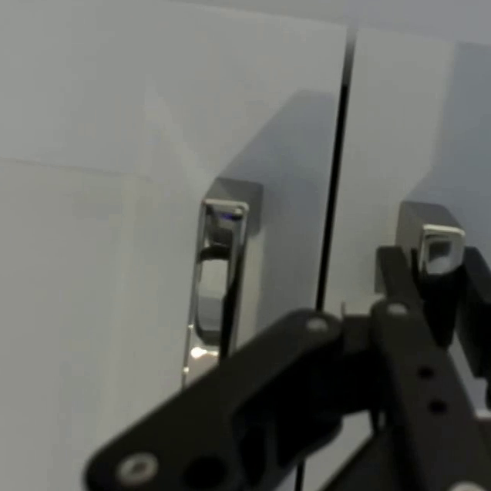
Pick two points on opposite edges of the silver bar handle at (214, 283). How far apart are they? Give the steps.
Actual span ≈ 1.2 cm
Edge pixels: (193, 280), (241, 288)
Apparent span = √((241 − 193)² + (288 − 280)²) = 49 px
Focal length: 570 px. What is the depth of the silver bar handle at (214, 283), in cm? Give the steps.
Depth = focal length × actual span / apparent span = 570 × 1.2 / 49 = 14.0 cm
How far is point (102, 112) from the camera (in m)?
0.17
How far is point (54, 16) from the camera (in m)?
0.17
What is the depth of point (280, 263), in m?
0.18
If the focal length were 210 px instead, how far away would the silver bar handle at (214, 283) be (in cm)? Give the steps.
Depth = focal length × actual span / apparent span = 210 × 1.2 / 49 = 5.1 cm
